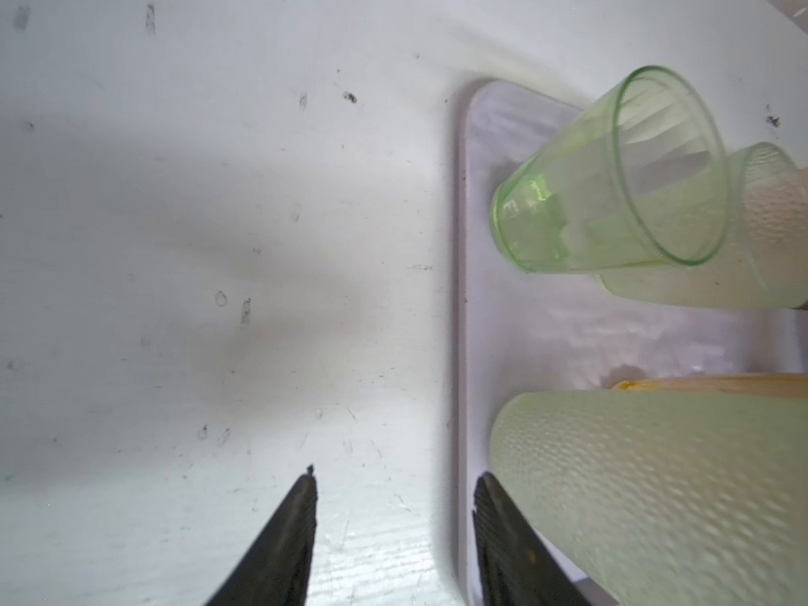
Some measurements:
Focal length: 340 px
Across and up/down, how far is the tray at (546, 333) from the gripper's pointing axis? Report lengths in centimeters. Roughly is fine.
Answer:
You'd move 9 cm right and 2 cm down.
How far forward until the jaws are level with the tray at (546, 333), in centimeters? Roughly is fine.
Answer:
11 cm.
